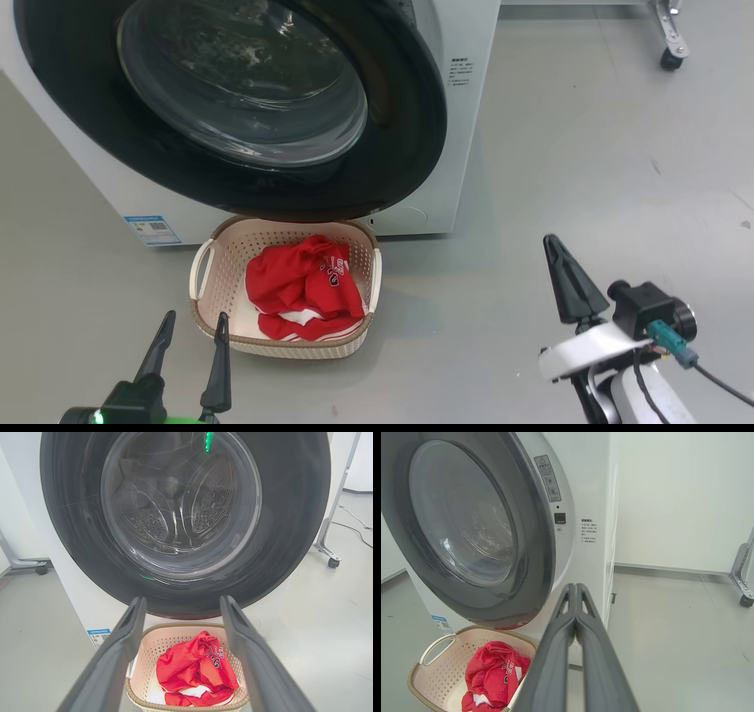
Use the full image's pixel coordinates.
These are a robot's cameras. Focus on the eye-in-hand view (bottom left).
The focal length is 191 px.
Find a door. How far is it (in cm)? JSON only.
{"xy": [67, 529], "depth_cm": 34.4}
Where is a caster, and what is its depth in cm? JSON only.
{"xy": [40, 570], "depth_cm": 102.0}
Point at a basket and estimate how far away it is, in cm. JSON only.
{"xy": [164, 630], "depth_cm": 52.3}
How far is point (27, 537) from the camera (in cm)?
92.6
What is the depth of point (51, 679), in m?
0.553
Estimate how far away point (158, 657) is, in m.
0.550
